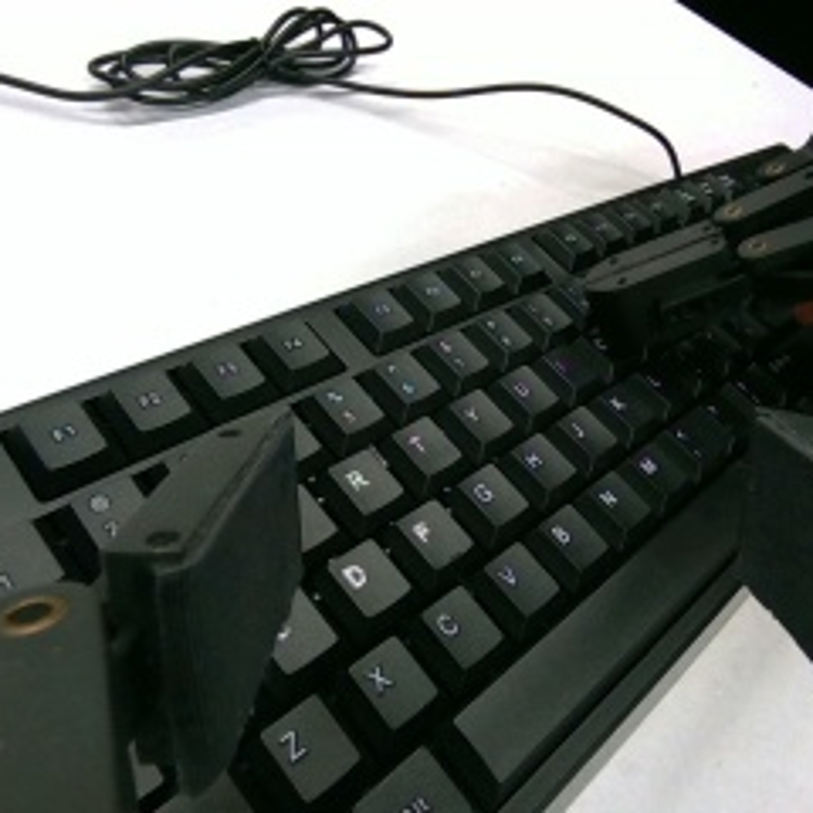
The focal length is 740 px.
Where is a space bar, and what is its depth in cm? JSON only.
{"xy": [503, 736], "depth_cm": 13.9}
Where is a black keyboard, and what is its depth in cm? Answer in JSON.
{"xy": [519, 469], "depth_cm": 18.2}
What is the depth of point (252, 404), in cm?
17.1
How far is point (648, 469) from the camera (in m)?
0.195
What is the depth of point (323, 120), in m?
0.301
